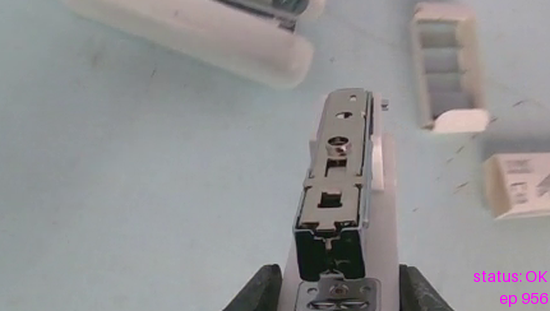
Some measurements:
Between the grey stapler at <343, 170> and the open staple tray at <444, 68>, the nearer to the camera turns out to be the grey stapler.
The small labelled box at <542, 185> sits 25 centimeters from the camera.
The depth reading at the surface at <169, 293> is 23 centimeters.
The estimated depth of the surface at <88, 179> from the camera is 23 centimeters.
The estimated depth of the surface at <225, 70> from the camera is 25 centimeters.
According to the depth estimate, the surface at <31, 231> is 22 centimeters from the camera.
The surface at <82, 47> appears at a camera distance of 24 centimeters.
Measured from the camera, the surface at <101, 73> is 24 centimeters away.
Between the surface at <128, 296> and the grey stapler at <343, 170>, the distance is 13 centimeters.
